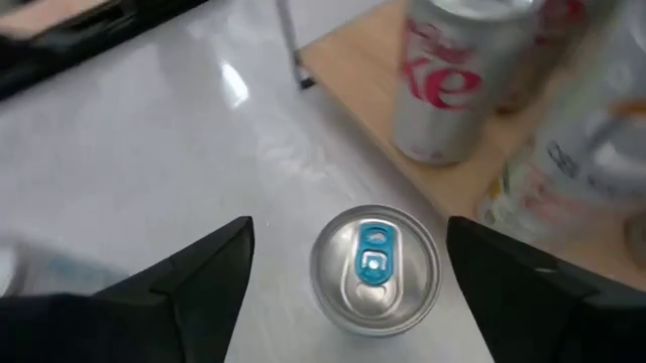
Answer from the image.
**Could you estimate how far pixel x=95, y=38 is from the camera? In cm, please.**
Pixel x=95, y=38 sits about 41.4 cm away.

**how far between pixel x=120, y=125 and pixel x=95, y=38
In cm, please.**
Just about 14.4 cm.

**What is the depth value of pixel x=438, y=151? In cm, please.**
It's roughly 22.3 cm from the lens.

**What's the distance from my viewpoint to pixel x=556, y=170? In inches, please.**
The camera is 6.0 in from pixel x=556, y=170.

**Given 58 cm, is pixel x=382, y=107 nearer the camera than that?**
yes

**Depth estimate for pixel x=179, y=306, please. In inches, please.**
2.4 in from the camera.

